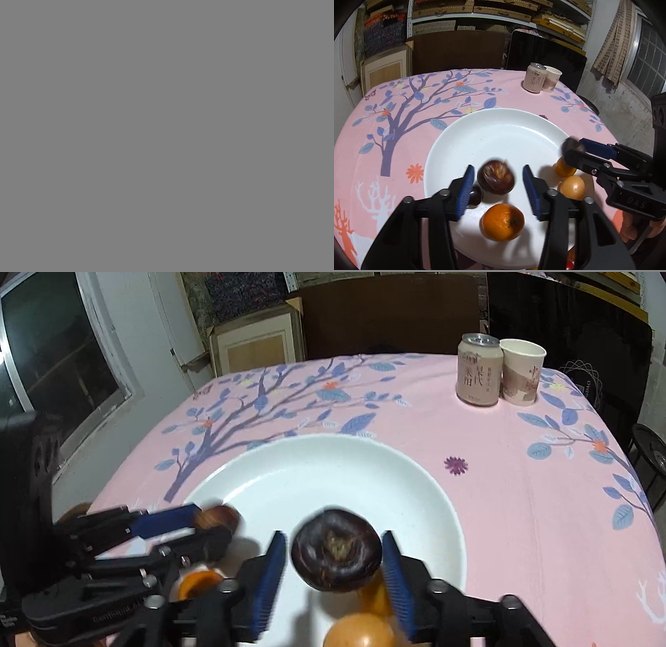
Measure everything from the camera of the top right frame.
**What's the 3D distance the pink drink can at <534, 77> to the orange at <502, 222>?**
~37.6 cm

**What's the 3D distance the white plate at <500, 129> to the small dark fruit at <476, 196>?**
~13.4 cm

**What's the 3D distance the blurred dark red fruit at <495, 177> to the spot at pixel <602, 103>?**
~160.7 cm

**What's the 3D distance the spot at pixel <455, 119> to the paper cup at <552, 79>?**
~33.5 cm

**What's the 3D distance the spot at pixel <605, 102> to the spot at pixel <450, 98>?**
~158.2 cm

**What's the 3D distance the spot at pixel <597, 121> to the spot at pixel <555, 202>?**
~42.5 cm

